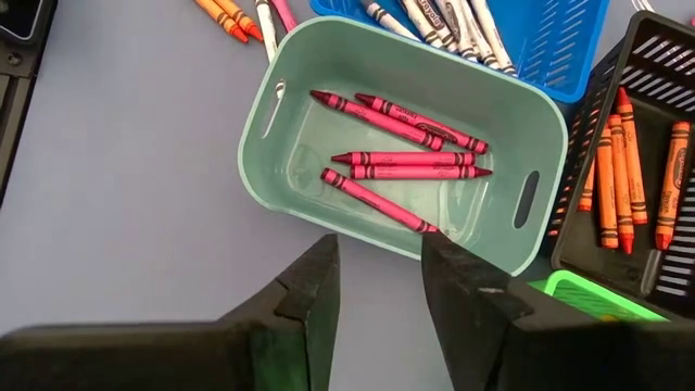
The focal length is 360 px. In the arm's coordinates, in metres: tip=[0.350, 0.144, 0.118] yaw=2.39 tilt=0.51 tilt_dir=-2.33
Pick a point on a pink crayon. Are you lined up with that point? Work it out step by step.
Pink crayon: at (392, 125)
Where the gripper would land: (363, 252)
Error right in the image ≈ 0.018 m
Error up in the image ≈ 0.079 m
Image right, in the arm's axes = (cos(yaw), sin(yaw)) = (cos(2.39), sin(2.39)) = (-0.731, 0.683)
Image up, in the arm's axes = (-sin(yaw), cos(yaw)) = (-0.683, -0.731)
Move = error right · image right + error up · image up = 0.018 · (-0.731, 0.683) + 0.079 · (-0.683, -0.731) = (-0.067, -0.045) m
Goal = tip + move = (0.350, 0.144) + (-0.067, -0.045) = (0.283, 0.099) m
Length of the move = √((-0.067)² + (-0.045)²) = 0.081 m
Lined up (within 0.02 m)? 0.081 ≥ 0.02, so no
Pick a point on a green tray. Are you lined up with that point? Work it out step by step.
Green tray: at (341, 58)
Where the gripper would land: (363, 252)
Error right in the image ≈ -0.015 m
Error up in the image ≈ 0.111 m
Image right, in the arm's axes = (cos(yaw), sin(yaw)) = (cos(2.39), sin(2.39)) = (-0.731, 0.683)
Image up, in the arm's axes = (-sin(yaw), cos(yaw)) = (-0.683, -0.731)
Move = error right · image right + error up · image up = -0.015 · (-0.731, 0.683) + 0.111 · (-0.683, -0.731) = (-0.065, -0.091) m
Goal = tip + move = (0.350, 0.144) + (-0.065, -0.091) = (0.285, 0.053) m
Length of the move = √((-0.065)² + (-0.091)²) = 0.112 m
Lined up (within 0.02 m)? 0.112 ≥ 0.02, so no
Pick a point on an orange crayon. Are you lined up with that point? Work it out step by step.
Orange crayon: at (623, 211)
Where the gripper would land: (363, 252)
Error right in the image ≈ 0.168 m
Error up in the image ≈ 0.025 m
Image right, in the arm's axes = (cos(yaw), sin(yaw)) = (cos(2.39), sin(2.39)) = (-0.731, 0.683)
Image up, in the arm's axes = (-sin(yaw), cos(yaw)) = (-0.683, -0.731)
Move = error right · image right + error up · image up = 0.168 · (-0.731, 0.683) + 0.025 · (-0.683, -0.731) = (-0.140, 0.096) m
Goal = tip + move = (0.350, 0.144) + (-0.140, 0.096) = (0.210, 0.240) m
Length of the move = √((-0.140)² + 0.096²) = 0.170 m
Lined up (within 0.02 m)? 0.170 ≥ 0.02, so no
